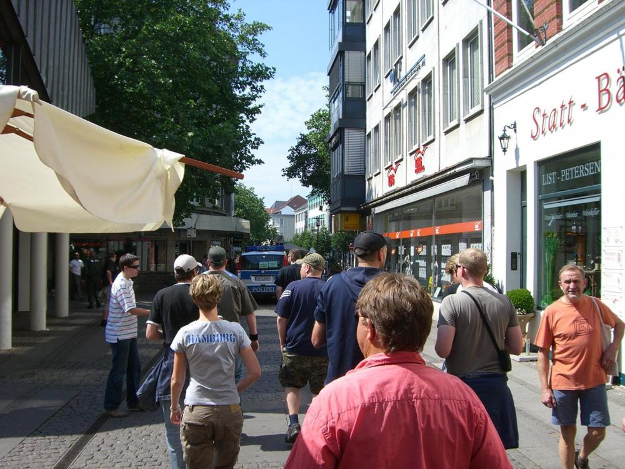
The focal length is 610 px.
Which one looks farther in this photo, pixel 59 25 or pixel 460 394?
pixel 59 25

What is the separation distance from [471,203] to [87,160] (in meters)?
12.1

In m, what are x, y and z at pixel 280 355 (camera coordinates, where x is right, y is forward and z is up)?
(-0.55, 10.41, -2.07)

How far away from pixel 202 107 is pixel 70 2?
7.23 meters

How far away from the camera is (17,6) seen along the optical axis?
9.65m

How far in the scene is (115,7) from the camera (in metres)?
20.5

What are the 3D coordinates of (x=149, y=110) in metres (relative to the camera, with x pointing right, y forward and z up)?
(-5.51, 20.55, 4.18)

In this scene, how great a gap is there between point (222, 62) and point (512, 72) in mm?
13497

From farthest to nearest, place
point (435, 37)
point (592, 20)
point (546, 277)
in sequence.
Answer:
point (435, 37), point (546, 277), point (592, 20)

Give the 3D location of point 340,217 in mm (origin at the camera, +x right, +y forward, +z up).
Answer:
(1314, 28047, 765)

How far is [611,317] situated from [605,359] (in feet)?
1.04

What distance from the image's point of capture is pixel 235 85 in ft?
76.7

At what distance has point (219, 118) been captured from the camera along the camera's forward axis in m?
22.1

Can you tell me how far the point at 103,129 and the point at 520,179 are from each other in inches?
398

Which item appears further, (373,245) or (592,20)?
(592,20)

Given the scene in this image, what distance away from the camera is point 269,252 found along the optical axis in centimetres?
2208

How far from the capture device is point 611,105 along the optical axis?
832cm

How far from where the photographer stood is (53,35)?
12.5 metres

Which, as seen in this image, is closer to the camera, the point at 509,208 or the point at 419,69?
the point at 509,208

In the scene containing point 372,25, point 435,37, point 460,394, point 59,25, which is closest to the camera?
point 460,394

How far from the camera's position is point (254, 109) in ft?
77.0

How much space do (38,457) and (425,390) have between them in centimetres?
462

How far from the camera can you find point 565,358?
4457 mm
